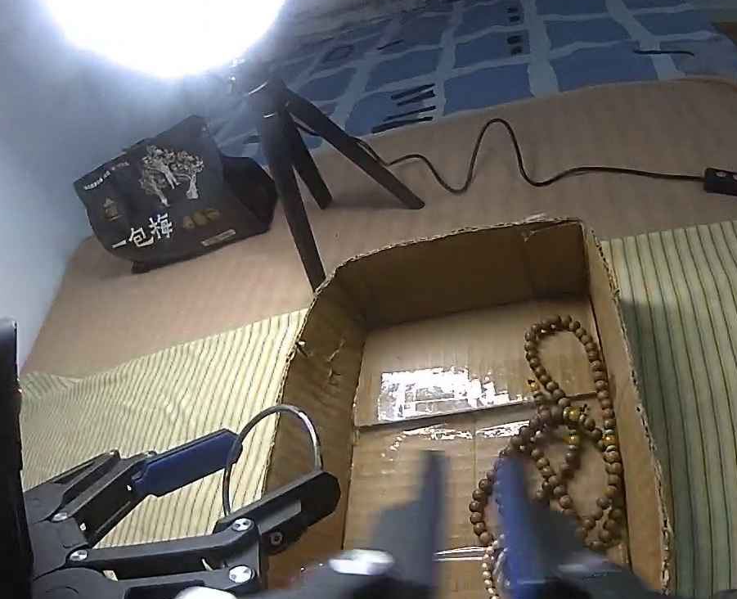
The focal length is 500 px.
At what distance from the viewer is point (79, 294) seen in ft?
2.030

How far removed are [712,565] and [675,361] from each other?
0.112 metres

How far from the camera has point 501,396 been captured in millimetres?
263

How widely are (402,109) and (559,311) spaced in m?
0.420

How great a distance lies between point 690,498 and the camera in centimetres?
18.5

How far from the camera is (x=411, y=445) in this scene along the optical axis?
26.9cm

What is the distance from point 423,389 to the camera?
28.8 centimetres

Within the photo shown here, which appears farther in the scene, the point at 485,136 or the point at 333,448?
the point at 485,136

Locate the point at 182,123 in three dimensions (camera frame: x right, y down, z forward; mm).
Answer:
(-182, -165, 439)

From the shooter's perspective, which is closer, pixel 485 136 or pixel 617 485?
pixel 617 485

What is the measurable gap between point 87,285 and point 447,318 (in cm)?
54.1

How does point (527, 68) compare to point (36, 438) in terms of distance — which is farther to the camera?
point (527, 68)

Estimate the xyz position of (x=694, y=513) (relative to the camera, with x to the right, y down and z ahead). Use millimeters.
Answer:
(145, 99, 180)

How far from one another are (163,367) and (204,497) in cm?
12.6

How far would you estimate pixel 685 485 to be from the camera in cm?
19.0

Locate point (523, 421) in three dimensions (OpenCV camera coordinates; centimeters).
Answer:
(7.9, 6.3, 24.6)

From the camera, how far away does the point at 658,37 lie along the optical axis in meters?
0.509

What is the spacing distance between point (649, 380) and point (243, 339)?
0.893 ft

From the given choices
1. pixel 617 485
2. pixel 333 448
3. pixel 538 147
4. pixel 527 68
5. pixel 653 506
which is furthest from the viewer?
pixel 527 68

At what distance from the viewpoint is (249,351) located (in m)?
0.352

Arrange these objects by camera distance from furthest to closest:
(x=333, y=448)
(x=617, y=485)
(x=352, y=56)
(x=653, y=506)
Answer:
(x=352, y=56), (x=333, y=448), (x=617, y=485), (x=653, y=506)

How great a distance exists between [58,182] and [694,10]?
3.362 ft

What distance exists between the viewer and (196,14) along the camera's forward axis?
11.17 inches
